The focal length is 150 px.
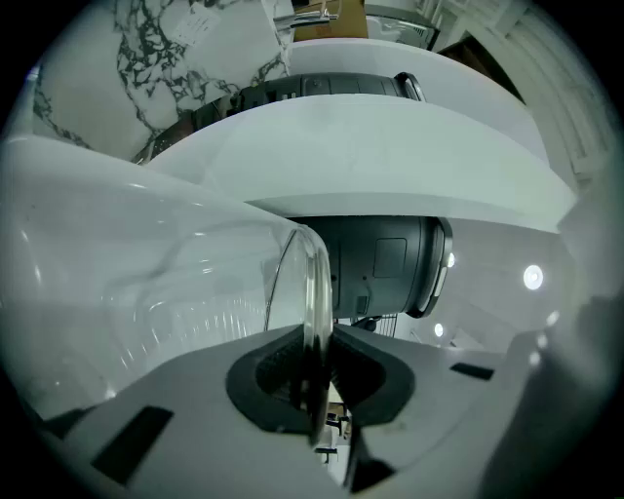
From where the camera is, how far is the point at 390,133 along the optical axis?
19.8cm

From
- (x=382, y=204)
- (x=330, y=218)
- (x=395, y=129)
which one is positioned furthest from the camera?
(x=330, y=218)

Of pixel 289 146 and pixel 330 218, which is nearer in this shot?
pixel 289 146

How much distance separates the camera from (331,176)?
0.218m

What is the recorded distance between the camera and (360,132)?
205 millimetres

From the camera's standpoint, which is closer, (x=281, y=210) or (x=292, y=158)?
(x=292, y=158)

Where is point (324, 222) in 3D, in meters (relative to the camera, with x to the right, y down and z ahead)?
(0.037, -0.094, 0.519)

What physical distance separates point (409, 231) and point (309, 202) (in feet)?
1.398

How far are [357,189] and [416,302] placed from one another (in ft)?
2.110

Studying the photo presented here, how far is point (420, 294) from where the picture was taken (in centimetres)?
55.9

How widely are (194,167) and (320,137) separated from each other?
0.926 feet

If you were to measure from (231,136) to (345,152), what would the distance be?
0.767 ft

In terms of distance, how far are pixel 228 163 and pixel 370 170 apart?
26.1cm

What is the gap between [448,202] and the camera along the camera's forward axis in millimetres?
221

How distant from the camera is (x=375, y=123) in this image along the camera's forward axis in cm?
19.9

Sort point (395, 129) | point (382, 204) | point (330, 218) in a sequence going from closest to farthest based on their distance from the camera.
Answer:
1. point (395, 129)
2. point (382, 204)
3. point (330, 218)

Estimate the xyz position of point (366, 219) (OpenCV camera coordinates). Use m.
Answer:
(0.186, -0.104, 0.501)

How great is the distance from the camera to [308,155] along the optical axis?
220 mm

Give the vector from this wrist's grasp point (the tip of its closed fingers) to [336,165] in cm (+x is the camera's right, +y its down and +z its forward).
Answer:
(2.9, -18.8, 10.6)

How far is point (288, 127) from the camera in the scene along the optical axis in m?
0.220

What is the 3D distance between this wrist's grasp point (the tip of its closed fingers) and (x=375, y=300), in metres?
0.564

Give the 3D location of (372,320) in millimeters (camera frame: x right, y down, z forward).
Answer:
(621, 749, 1396)

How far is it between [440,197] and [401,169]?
0.086m

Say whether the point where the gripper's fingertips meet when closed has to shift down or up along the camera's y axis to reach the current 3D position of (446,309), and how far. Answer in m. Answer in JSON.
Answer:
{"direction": "down", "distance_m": 1.790}

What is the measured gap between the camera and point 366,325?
1.414m

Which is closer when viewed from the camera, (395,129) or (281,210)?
(395,129)

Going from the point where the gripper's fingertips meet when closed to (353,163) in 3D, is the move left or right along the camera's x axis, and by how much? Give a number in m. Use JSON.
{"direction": "right", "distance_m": 0.055}
